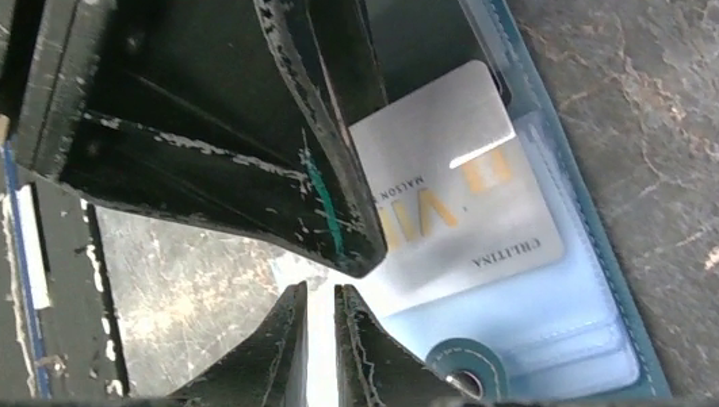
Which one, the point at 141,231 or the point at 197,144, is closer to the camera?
the point at 197,144

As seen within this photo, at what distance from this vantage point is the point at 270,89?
11.7cm

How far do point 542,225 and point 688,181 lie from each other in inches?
1.35

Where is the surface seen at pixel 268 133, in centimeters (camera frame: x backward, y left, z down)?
(-12.4, 1.9, -1.5)

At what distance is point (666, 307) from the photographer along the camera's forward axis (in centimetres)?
14.3

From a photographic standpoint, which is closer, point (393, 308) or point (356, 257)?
point (356, 257)

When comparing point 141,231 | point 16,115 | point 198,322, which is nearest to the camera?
point 16,115

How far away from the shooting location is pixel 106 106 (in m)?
0.11

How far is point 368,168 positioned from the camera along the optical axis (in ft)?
0.58

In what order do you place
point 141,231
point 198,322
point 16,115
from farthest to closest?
point 141,231, point 198,322, point 16,115

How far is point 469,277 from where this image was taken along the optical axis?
6.38 inches

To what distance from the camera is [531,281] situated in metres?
0.15

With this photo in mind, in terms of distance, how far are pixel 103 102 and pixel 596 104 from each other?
4.72 inches

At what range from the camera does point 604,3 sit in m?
0.16

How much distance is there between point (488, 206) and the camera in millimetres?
159

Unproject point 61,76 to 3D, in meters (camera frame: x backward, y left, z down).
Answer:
(-0.100, 0.052, -0.022)

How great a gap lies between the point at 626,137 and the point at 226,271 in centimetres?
14.5

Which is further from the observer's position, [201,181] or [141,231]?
[141,231]

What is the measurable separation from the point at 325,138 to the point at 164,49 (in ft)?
0.12

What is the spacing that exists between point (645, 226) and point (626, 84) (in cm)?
3.6

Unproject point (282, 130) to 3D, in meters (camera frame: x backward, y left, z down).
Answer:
(-0.123, 0.016, -0.015)

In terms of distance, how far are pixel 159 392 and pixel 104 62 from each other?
177 mm

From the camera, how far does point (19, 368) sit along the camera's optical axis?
0.29 m
